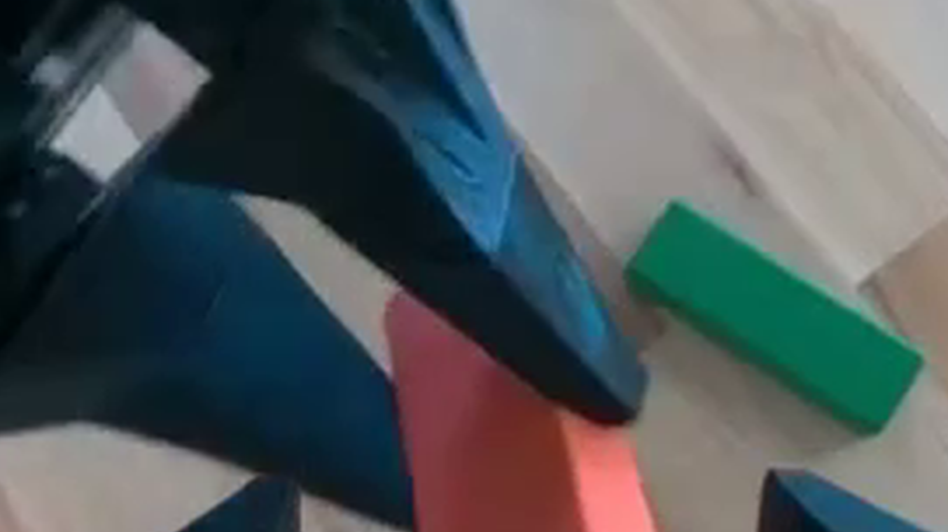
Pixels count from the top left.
- Roughly how long would you say the green block at (788, 327) is?
- approximately 7.4 cm
- Does a 1 cm opening suffice to grasp the green block at (788, 327) across its width? True or false?
- false
- Work out how far the green block at (788, 327) is from the camera's viewpoint.
- approximately 28.4 cm
